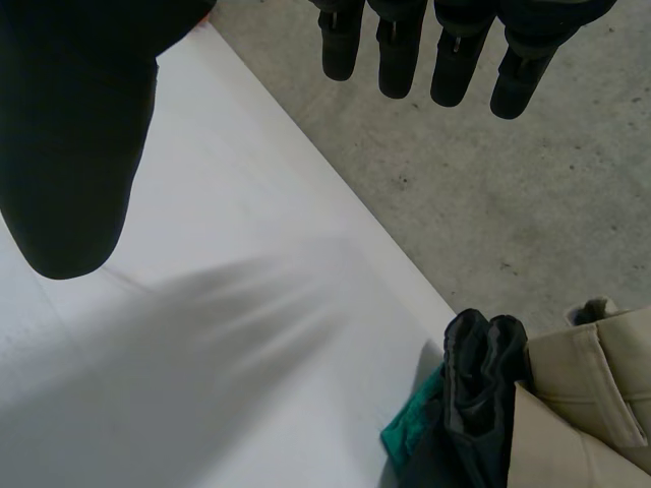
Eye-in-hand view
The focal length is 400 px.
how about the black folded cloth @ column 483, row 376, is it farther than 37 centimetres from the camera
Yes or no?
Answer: No.
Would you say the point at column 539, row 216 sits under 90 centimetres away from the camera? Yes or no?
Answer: Yes.
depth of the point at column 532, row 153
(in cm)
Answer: It's 57.1 centimetres away.
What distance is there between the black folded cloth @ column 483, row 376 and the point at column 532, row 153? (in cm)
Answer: About 41.6 centimetres.
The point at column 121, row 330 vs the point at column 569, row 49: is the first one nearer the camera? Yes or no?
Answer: Yes.
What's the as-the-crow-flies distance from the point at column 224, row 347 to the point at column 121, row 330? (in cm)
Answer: Close to 6.0 centimetres.
